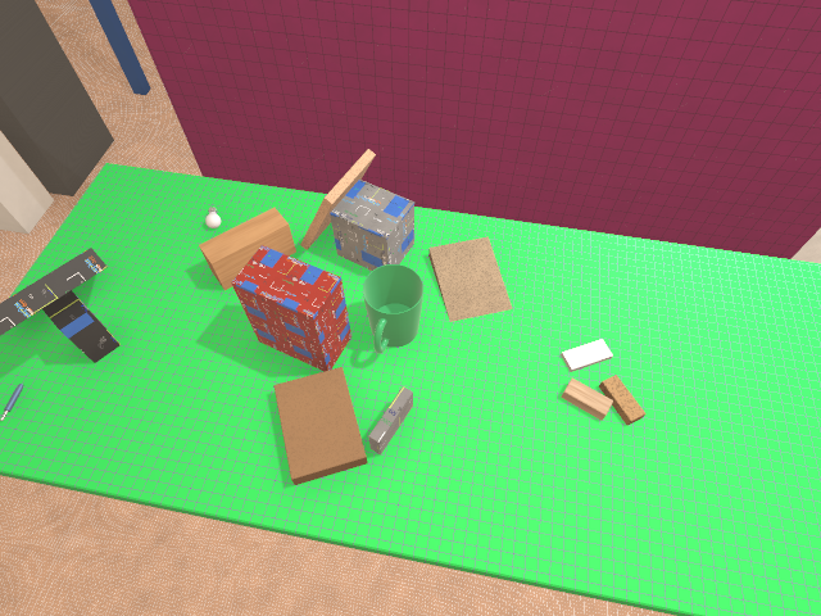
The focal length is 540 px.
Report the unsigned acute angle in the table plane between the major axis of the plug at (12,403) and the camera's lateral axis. 83°.
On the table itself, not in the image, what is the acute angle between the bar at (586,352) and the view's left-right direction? 20°.
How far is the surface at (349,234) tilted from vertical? 0°.
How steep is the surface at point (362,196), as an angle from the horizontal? 0°.
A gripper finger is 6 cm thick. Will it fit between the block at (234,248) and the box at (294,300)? Yes.
